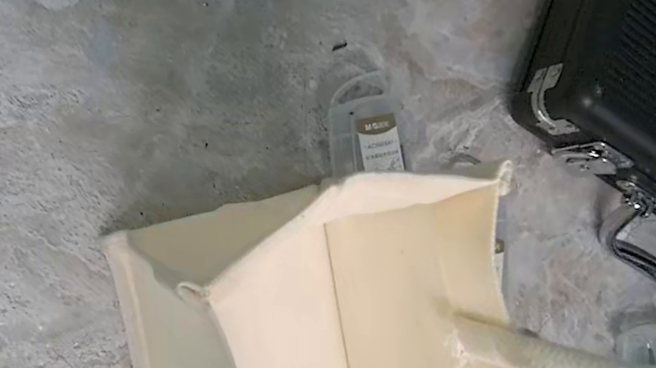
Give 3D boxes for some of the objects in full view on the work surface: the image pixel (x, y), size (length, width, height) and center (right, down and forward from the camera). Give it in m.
1. clear plastic package: [364, 114]; [0.055, 0.041, 0.017]; [0.021, -0.032, 0.383] m

